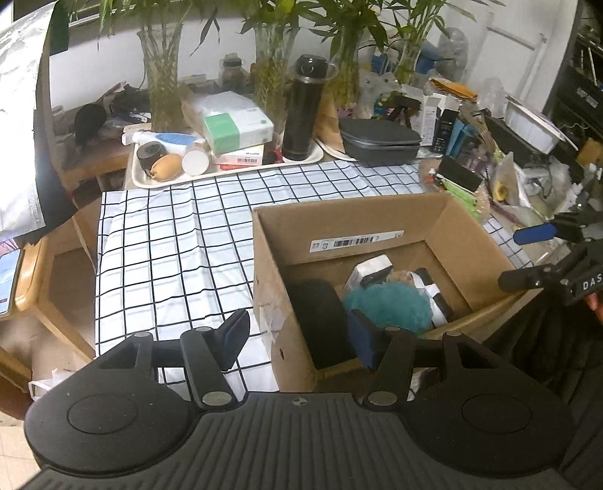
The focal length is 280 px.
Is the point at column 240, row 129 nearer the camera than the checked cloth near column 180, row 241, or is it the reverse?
The checked cloth near column 180, row 241
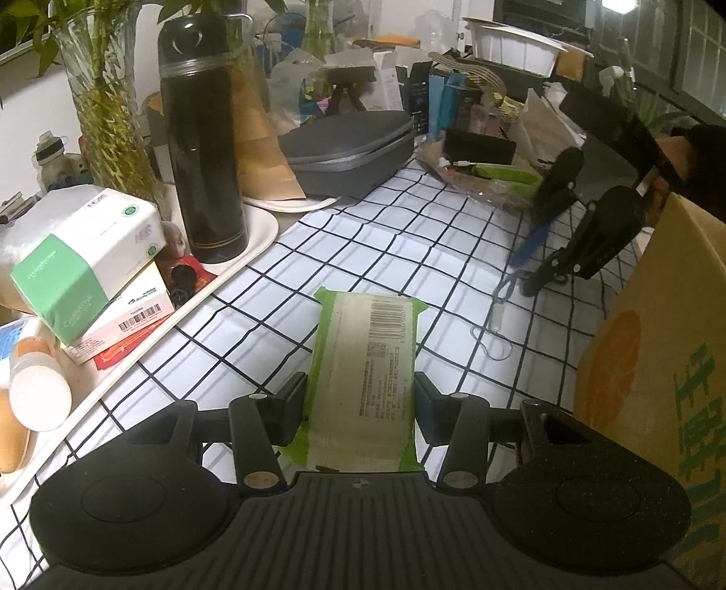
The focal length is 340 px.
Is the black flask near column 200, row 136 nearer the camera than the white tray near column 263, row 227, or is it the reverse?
The black flask
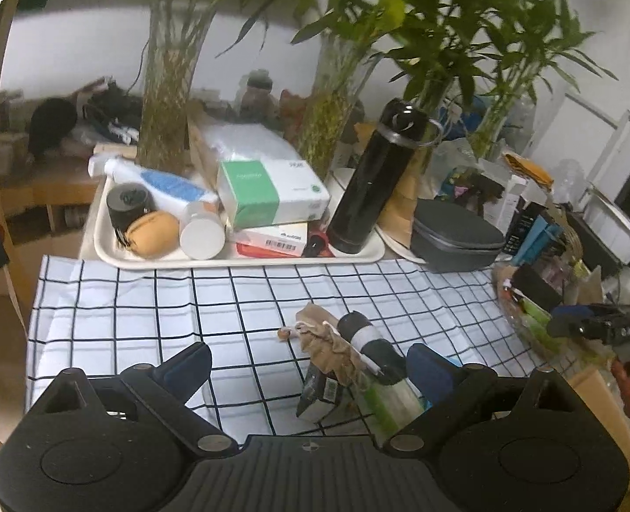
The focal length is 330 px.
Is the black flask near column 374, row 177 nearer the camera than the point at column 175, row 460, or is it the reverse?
The point at column 175, row 460
